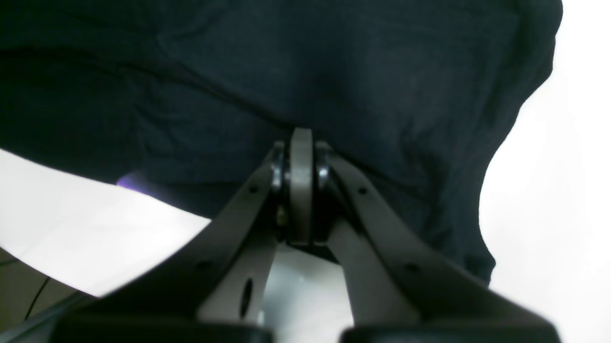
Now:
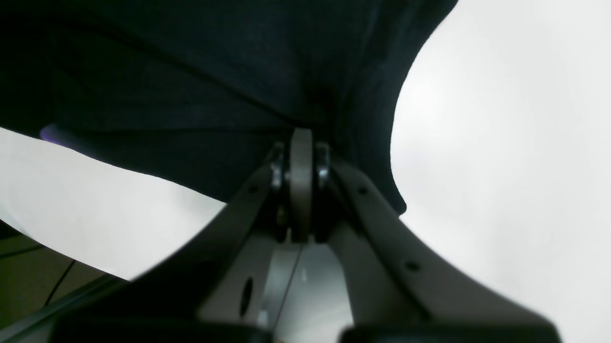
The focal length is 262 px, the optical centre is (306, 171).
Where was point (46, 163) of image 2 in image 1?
[21, 180]
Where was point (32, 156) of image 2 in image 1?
[7, 174]
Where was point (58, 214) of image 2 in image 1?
[34, 231]
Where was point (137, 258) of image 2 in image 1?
[113, 274]
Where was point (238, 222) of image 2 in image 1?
on the gripper
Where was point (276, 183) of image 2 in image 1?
on the gripper
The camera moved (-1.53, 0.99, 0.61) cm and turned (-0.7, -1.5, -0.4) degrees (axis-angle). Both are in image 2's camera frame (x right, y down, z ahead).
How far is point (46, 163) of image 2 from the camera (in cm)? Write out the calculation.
Match in image 1: (21, 180)
Lens distortion: small
With the camera's turn undone = (21, 180) rotated by (0.7, 1.5, 0.4) degrees = (36, 175)
Disparity in y = 175 - 163 = 12 px
Pixels from centre = 175 - 171 = 4 px
Depth = (focal length · move down - pixels from centre · move ahead) / disparity = (262 · 0.99 - 4 · 0.61) / 12 = (259.38 - 2.44) / 12 = 256.94 / 12 = 21.4 cm
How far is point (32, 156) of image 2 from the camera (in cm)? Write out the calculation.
Match in image 1: (7, 174)
Lens distortion: too large to triangulate
Depth by eye ≈ 20.8 cm
